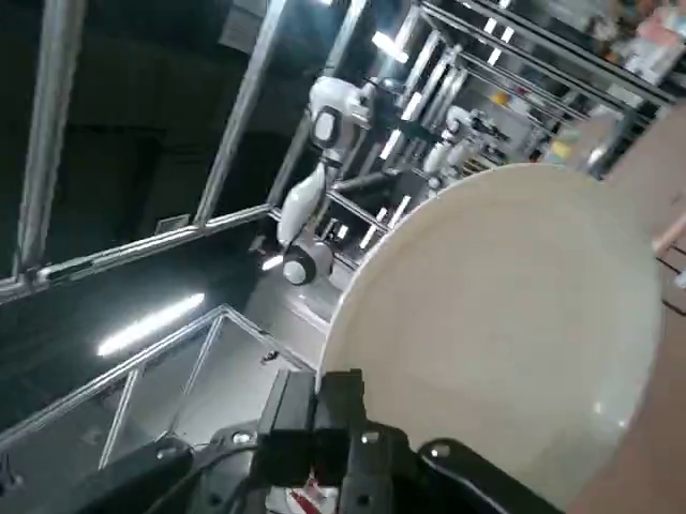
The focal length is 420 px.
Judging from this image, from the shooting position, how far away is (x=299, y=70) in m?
4.355

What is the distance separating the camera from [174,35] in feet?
9.482

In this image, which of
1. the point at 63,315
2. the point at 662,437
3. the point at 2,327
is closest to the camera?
the point at 662,437

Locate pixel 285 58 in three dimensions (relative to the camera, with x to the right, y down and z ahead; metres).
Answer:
(-0.597, -2.001, 4.057)

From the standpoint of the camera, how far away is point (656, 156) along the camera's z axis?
1137 millimetres

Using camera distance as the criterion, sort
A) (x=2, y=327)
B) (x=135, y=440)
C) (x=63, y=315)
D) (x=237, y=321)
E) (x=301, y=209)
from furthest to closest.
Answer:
(x=135, y=440) > (x=63, y=315) > (x=2, y=327) > (x=237, y=321) > (x=301, y=209)

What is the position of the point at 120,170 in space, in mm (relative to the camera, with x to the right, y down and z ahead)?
(-1845, -743, 3366)

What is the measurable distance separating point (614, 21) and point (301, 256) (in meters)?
5.043

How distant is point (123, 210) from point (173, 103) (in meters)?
1.166

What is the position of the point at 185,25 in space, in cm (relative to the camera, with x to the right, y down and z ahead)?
(-114.0, -168.4, 292.2)

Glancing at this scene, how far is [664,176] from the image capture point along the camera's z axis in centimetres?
100.7

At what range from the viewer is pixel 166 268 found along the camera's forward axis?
4607 millimetres

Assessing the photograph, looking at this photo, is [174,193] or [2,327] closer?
[2,327]

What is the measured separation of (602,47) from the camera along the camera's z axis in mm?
4538

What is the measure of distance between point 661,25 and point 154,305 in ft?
16.132

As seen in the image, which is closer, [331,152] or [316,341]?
[331,152]

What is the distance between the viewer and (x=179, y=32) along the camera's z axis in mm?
2910

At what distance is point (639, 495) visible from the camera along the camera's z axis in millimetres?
498

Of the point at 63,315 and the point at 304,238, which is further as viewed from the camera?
the point at 63,315

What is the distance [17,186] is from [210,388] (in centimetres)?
316.8

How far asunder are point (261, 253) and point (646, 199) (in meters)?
5.371

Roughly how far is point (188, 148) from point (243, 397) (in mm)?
2991

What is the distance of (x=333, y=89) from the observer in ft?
3.361
